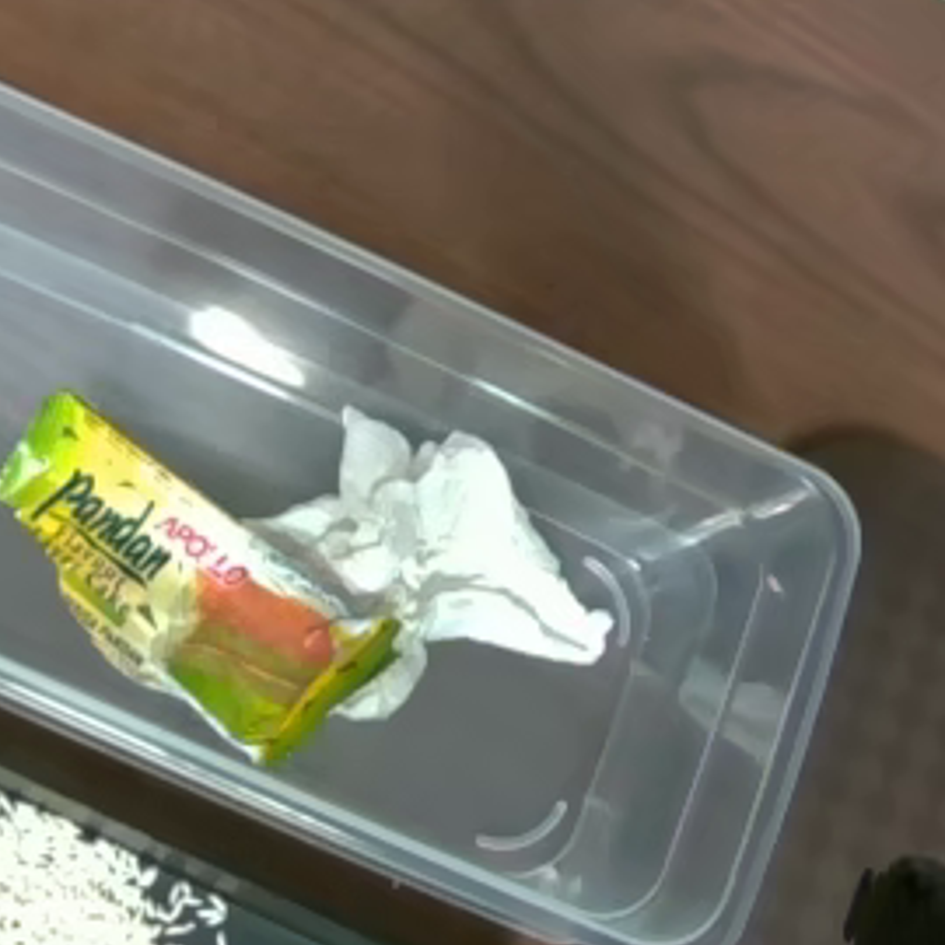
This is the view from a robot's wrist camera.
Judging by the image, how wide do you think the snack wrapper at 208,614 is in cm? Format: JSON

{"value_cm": 6}

